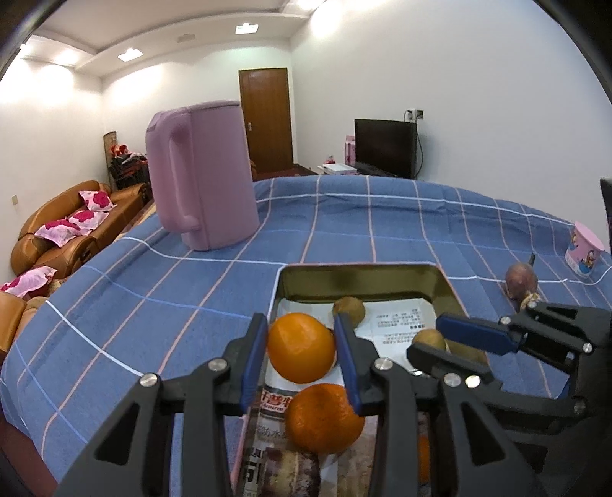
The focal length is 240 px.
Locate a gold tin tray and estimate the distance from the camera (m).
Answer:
(360, 275), 0.207 m

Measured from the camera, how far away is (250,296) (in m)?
0.239

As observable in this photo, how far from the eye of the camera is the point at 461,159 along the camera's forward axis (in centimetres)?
108.6

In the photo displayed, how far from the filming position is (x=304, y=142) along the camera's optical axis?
3.659 m

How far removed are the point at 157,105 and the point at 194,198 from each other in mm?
4285

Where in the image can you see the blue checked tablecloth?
(382, 215)

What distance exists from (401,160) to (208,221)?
1.593 metres

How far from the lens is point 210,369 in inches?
2.89

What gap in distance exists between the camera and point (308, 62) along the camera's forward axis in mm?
2581

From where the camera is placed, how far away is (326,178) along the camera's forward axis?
0.408 metres

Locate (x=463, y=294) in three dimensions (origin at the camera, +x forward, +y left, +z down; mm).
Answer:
(217, -187, 38)

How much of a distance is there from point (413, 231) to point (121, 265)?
449mm

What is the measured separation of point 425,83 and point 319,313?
5.815ft

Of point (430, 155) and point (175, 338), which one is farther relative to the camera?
point (430, 155)

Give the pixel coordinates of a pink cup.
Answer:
(585, 253)

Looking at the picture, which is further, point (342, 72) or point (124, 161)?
point (124, 161)

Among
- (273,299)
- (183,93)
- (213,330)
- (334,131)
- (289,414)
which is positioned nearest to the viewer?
(289,414)

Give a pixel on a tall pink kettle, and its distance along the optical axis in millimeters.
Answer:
(202, 175), 277 millimeters

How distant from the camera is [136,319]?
8.20 inches

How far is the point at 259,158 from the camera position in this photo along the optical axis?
3.998 m

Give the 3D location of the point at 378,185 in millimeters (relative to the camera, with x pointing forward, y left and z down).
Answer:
(382, -140, -135)
